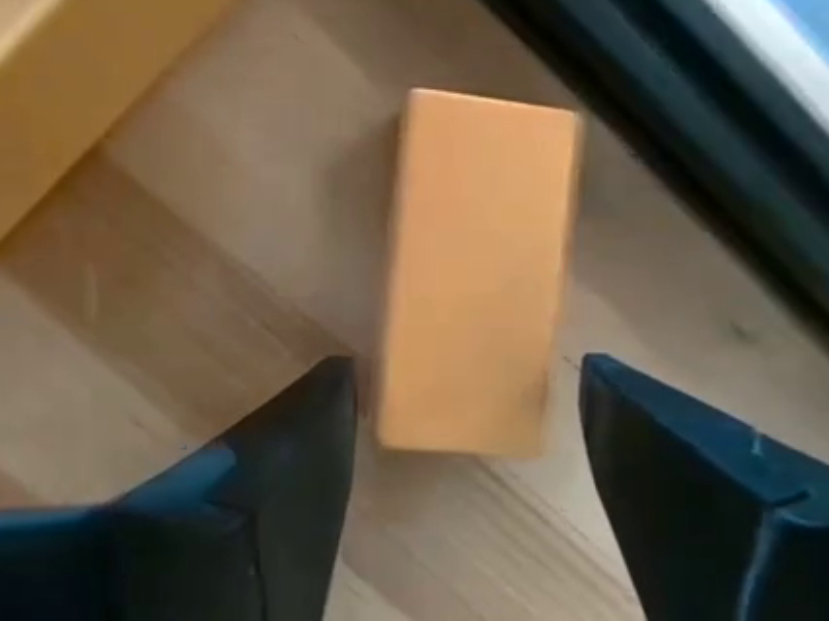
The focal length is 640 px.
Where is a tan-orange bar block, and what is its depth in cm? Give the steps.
Pixel: (489, 150)
Edge pixels: (458, 450), (494, 100)
Size in the image = √((494 − 458)² + (450 − 100)²) = 352 px
Actual size ≈ 5.7 cm
Distance from the camera = focal length × actual size / size in the image = 640 × 5.7 / 352 = 10.4 cm
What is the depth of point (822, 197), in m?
0.120
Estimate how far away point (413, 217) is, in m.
0.102
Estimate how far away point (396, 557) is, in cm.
12.6
